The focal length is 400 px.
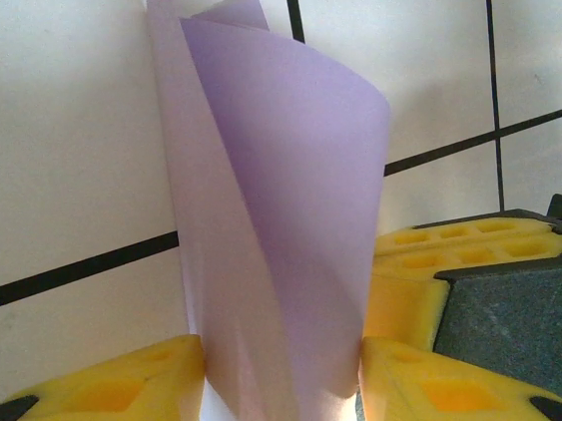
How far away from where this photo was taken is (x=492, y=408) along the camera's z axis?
0.065 m

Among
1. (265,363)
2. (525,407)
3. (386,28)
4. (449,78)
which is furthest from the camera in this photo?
(449,78)

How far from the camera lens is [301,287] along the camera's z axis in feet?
0.289

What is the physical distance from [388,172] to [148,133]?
8.2 cm

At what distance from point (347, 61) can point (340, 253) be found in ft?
0.212

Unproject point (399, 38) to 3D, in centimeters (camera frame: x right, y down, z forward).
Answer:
(4.0, -5.9, 13.4)

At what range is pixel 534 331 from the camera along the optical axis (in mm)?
86

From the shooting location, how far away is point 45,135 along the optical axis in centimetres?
7.9

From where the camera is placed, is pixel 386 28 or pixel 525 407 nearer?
pixel 525 407

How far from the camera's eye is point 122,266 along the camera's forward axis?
0.295ft

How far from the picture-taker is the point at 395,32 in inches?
5.24

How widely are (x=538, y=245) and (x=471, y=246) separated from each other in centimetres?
1.5

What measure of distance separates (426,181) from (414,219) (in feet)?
0.051

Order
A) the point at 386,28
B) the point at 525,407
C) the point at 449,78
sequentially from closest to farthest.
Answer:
1. the point at 525,407
2. the point at 386,28
3. the point at 449,78

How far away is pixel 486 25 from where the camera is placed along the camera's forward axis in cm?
16.2

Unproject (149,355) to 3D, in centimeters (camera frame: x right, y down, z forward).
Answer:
(-2.7, 3.0, 7.9)

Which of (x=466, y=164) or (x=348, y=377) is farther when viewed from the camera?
(x=466, y=164)

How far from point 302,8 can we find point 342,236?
0.219 feet

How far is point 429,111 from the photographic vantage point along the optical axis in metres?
0.146

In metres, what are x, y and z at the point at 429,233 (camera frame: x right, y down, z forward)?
(0.046, 0.007, 0.123)

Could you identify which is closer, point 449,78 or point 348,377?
point 348,377

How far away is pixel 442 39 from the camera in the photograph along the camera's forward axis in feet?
0.483

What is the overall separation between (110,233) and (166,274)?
0.017m
